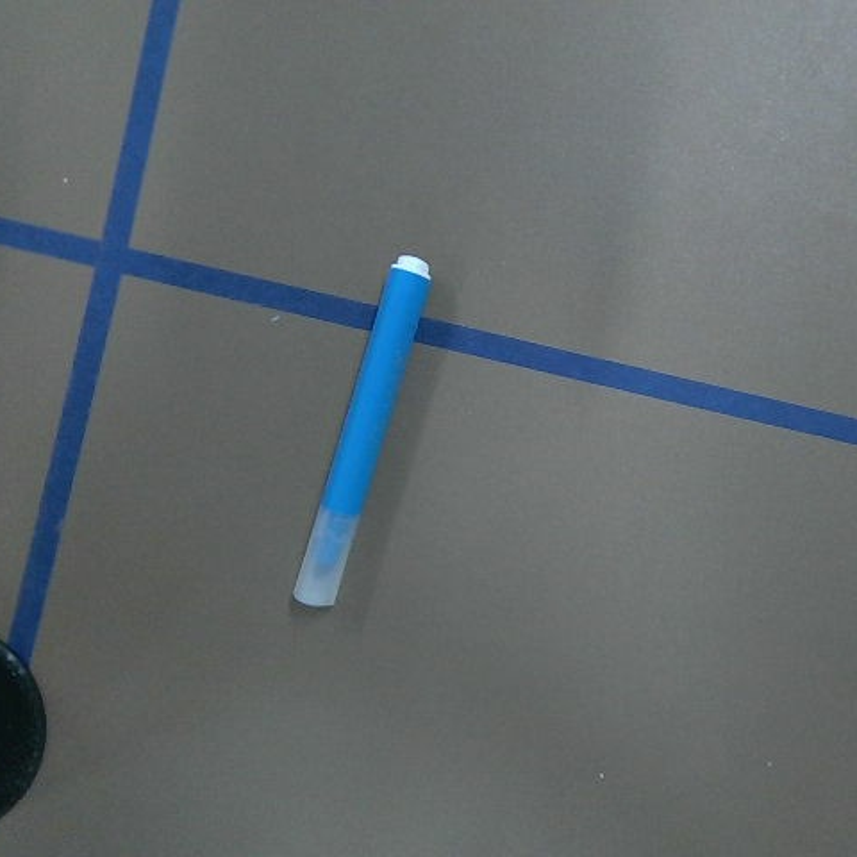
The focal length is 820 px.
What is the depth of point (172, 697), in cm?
31.3
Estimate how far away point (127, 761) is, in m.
0.313
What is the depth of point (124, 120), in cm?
30.9
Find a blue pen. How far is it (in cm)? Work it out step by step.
Position in the image: (407, 284)
Edge pixels: (311, 604), (416, 257)
Apparent size = sqrt((416 - 311)**2 + (604 - 257)**2) = 363 px
Actual size ~ 13.4 cm
Depth = focal length * actual size / apparent size = 820 * 13.4 / 363 = 30.3 cm
